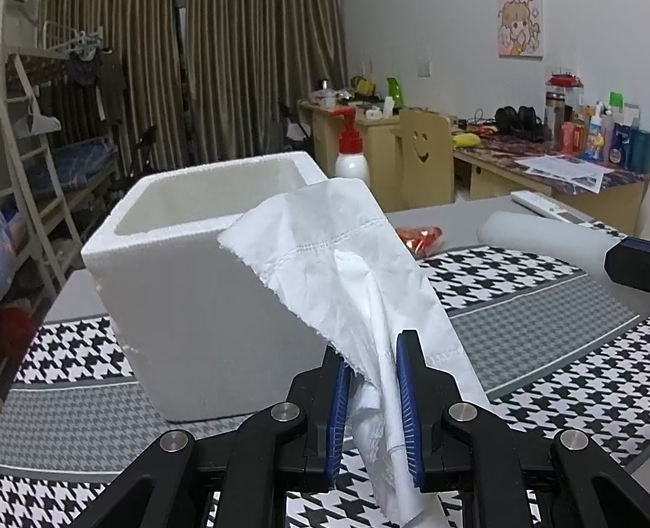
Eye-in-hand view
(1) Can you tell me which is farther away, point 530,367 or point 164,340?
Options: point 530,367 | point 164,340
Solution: point 530,367
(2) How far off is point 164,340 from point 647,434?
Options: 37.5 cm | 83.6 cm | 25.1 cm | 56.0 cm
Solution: 37.5 cm
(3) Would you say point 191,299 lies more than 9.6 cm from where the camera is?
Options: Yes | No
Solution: Yes
